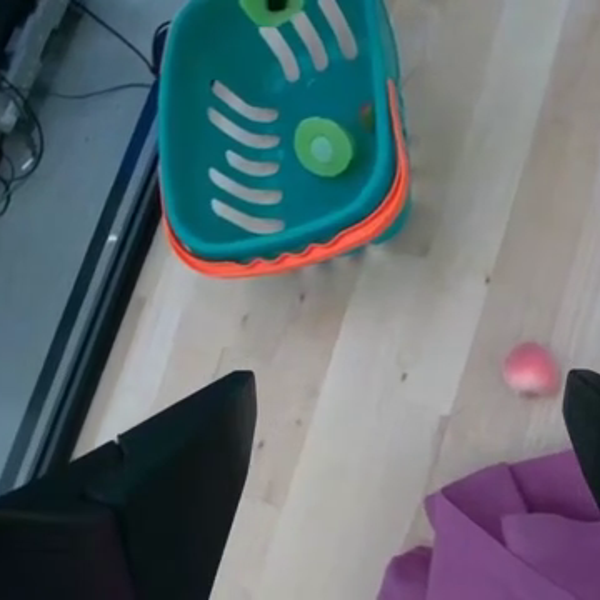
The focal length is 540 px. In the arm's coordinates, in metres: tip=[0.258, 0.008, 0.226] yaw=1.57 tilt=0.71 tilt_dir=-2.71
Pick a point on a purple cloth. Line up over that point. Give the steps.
Purple cloth: at (529, 534)
Spot straight below the gripper: (520, 440)
Error right in the image: about 0.006 m
Error up in the image: about -0.045 m
Image right, in the arm's axes = (cos(yaw), sin(yaw)) = (cos(1.57), sin(1.57)) = (0.001, 1.000)
Image up, in the arm's axes = (-sin(yaw), cos(yaw)) = (-1.000, 0.001)
Move = error right * image right + error up * image up = 0.006 * (0.001, 1.000) + (-0.045) * (-1.000, 0.001) = (0.045, 0.006) m
Target = tip + move = (0.258, 0.008) + (0.045, 0.006) = (0.303, 0.014) m
Distance to move = sqrt(0.045^2 + 0.006^2) = 0.045 m
Lined up before the move (within 0.02 m)? 0.045 >= 0.02, so no
